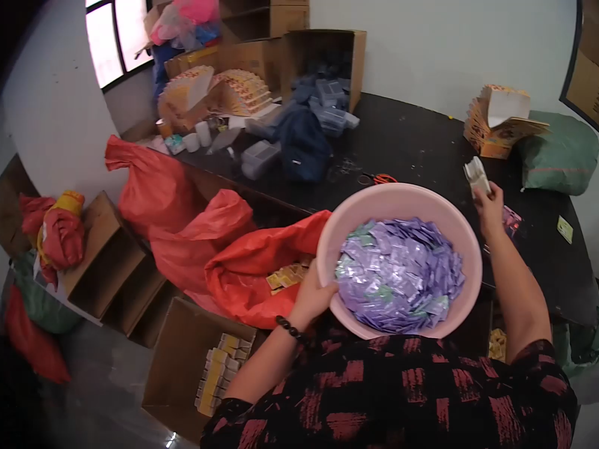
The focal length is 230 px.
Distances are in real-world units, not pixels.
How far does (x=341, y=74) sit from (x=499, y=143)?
2.758 ft

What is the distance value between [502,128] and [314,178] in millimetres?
814

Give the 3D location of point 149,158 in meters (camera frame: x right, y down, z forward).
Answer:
(-0.625, -0.264, 0.770)

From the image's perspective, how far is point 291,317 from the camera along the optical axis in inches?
14.43

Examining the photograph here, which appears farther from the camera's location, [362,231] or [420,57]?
[420,57]

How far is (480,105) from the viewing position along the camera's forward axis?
2.297 feet

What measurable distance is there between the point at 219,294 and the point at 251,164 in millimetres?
435

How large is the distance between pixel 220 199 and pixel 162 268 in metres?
0.449

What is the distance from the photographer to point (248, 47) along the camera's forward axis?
1048mm

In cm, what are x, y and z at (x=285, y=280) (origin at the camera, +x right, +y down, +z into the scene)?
(-4.4, 17.0, 68.7)

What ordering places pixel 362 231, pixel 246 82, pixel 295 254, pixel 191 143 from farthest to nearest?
1. pixel 246 82
2. pixel 191 143
3. pixel 295 254
4. pixel 362 231

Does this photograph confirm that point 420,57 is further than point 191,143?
Yes

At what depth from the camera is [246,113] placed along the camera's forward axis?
1.133 meters

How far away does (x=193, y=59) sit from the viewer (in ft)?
3.703

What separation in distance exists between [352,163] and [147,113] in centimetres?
234.7

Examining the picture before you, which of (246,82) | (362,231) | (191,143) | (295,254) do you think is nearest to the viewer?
(362,231)

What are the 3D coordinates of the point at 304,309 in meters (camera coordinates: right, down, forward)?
(0.005, 0.142, 0.366)

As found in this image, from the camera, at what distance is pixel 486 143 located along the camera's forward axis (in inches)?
28.52

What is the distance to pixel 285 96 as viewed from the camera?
0.982 m

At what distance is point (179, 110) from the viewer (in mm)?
1007

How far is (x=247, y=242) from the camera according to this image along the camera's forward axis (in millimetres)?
651

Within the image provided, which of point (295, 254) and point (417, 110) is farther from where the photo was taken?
point (417, 110)

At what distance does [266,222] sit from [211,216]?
2.728ft
